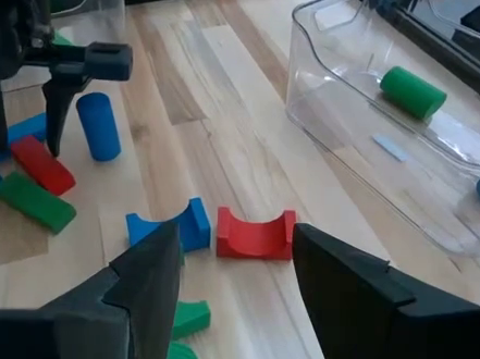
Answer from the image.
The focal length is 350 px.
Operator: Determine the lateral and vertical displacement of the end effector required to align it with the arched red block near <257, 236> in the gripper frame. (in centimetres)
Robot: To center the arched red block near <257, 236> on the tool axis, the gripper moves 2.7 centimetres to the right and 8.9 centimetres down.
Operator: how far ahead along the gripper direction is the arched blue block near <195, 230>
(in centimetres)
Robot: I'd say 14.6 centimetres.
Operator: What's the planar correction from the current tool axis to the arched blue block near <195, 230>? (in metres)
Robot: The gripper should go 0.022 metres to the left and 0.080 metres down.
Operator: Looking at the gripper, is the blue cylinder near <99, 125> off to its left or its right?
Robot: It's left for the blue cylinder near <99, 125>.
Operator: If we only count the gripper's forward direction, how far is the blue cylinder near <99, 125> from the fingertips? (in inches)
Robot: The blue cylinder near <99, 125>: 8.4 inches.
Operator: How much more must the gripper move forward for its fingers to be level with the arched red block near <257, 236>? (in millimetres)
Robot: 150 millimetres along the approach axis.
